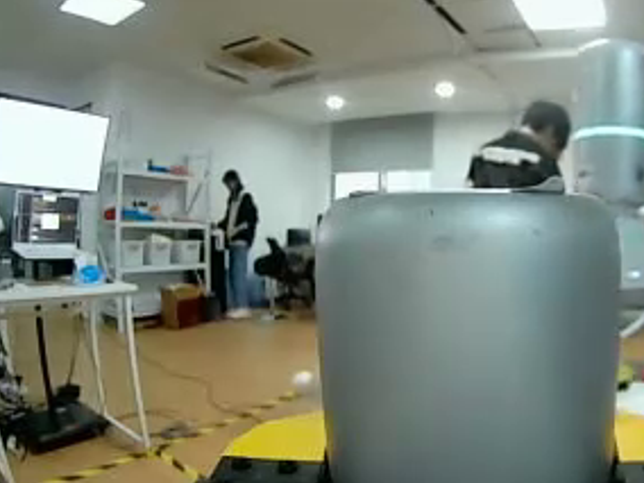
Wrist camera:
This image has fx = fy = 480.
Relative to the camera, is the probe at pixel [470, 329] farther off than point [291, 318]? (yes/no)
no
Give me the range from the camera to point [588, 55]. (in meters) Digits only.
0.45
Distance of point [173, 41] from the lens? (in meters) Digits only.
4.04
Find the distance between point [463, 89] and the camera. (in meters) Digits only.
4.58
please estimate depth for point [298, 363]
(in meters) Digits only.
3.47
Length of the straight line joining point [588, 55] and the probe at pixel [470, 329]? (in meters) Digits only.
0.53
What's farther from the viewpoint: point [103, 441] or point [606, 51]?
point [103, 441]
